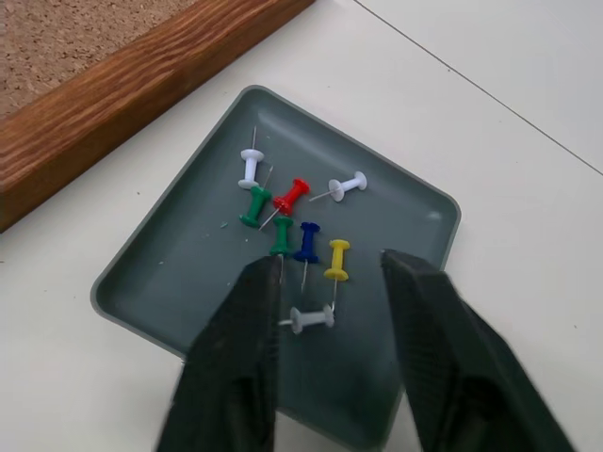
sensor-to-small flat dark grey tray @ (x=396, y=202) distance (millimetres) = 171
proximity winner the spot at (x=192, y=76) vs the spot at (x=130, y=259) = spot at (x=130, y=259)
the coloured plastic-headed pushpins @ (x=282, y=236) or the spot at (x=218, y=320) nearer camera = spot at (x=218, y=320)
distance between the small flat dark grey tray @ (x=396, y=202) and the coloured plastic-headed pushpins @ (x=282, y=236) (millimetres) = 59
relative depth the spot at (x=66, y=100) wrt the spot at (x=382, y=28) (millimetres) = -90
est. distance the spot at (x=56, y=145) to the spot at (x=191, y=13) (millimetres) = 72
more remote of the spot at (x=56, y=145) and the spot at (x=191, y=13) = spot at (x=191, y=13)
